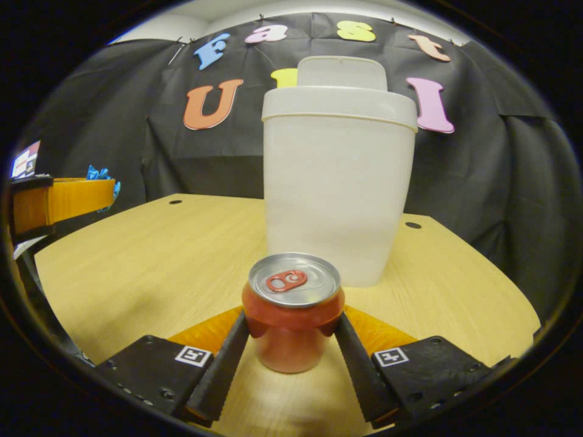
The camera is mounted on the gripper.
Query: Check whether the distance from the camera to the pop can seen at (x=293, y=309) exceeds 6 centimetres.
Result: Yes
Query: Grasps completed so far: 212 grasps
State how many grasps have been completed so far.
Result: So far, 212 grasps have been completed.
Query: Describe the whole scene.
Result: A gripper with black and orange parts holds a red drink can with a silver top over a light wooden table. A tall white plastic container stands behind the can. Colorful letters hang on a black curtain in the background, and part of another orange and black device shows at the left.
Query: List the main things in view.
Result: drink can, white plastic container, table, gripper, colorful letters, black curtain
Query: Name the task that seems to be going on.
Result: gripping a drink can
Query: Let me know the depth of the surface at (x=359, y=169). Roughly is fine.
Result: 21 centimetres
